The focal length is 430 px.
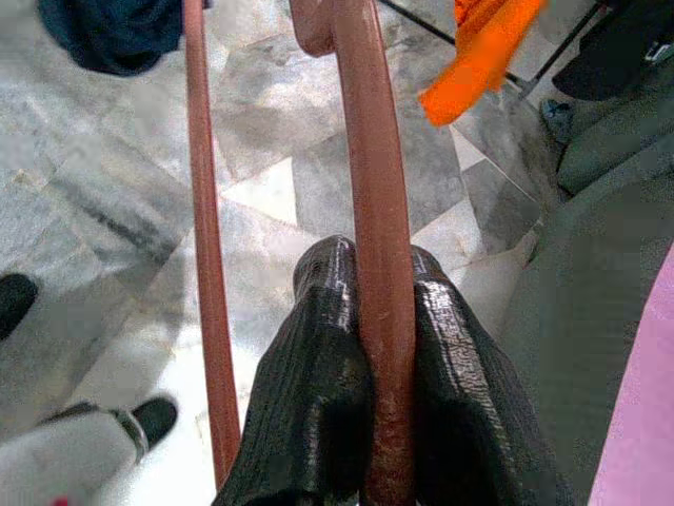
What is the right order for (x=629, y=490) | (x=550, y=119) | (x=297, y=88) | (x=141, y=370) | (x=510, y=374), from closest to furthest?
(x=510, y=374), (x=629, y=490), (x=141, y=370), (x=297, y=88), (x=550, y=119)

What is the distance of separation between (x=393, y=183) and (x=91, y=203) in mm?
826

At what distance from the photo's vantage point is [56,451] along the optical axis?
0.27 meters

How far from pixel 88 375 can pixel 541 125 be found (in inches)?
48.66

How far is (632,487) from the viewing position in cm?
47.1

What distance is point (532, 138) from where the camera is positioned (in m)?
1.18

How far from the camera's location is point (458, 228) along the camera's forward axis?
0.99 metres

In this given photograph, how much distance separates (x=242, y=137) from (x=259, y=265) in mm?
281

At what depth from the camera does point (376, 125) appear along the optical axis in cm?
6.8

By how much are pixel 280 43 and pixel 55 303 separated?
732 mm

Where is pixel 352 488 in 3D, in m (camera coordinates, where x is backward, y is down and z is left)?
(-0.057, 0.032, -0.002)

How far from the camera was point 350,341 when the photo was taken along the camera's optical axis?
6.2 cm

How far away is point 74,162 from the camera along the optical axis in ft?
2.54

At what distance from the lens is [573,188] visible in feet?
3.40

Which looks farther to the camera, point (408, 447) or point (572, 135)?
point (572, 135)

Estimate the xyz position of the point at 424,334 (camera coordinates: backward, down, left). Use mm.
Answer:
(-64, 13, -13)

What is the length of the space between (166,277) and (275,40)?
621 millimetres

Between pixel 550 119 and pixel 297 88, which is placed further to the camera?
pixel 550 119

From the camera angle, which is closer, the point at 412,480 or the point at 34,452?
the point at 412,480

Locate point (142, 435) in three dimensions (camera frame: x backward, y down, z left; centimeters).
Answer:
(-40.1, 17.3, 18.2)

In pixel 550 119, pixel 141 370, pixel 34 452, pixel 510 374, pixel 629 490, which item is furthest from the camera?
pixel 550 119

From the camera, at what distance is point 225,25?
98.1 centimetres

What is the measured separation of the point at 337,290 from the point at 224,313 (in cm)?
7.8
